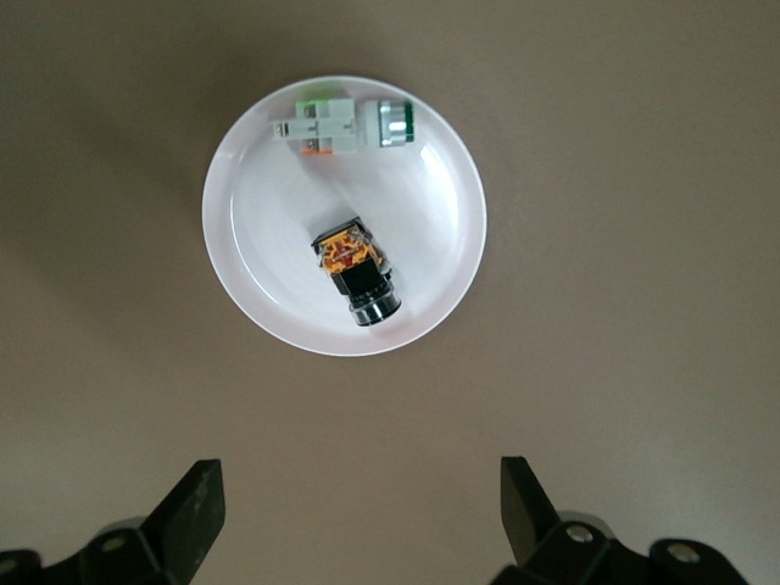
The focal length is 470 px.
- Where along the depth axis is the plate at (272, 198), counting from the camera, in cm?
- 31.4cm
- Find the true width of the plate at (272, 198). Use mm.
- 184mm
